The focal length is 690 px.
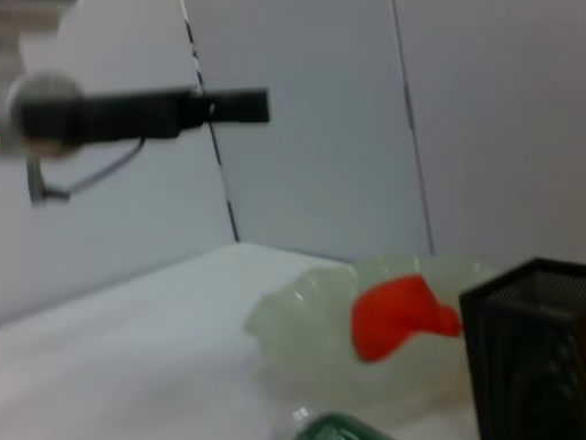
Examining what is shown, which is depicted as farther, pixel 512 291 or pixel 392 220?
pixel 392 220

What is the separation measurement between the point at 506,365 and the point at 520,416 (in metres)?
0.030

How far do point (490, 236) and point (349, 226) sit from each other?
20.5cm

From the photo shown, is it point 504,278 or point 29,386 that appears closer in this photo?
point 504,278

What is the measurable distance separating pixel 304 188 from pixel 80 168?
0.308 meters

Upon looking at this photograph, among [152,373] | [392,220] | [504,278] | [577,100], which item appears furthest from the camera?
[392,220]

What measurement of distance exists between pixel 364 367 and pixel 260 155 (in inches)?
19.83

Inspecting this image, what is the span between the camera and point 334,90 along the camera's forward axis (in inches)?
30.53

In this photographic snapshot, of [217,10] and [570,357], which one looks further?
[217,10]

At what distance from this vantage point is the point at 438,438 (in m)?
0.457

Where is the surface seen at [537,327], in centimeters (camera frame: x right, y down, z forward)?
(12.4, 5.5, 35.7)

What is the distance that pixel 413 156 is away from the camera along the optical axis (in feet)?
2.328

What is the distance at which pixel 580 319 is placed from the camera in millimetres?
344

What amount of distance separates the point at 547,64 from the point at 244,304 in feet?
1.316

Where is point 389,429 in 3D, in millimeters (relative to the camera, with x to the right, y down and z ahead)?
(66, 143, 478)

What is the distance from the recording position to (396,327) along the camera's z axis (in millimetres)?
547

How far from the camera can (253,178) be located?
3.169ft

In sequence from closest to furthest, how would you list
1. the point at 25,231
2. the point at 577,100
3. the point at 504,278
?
the point at 504,278 → the point at 577,100 → the point at 25,231

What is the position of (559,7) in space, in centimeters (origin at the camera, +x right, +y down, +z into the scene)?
(20.5, -16.4, 53.8)

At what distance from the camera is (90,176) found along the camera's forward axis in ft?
3.073

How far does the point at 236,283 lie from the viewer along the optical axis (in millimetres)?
857

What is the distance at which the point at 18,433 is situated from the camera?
57.7cm

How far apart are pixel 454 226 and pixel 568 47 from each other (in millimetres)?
213
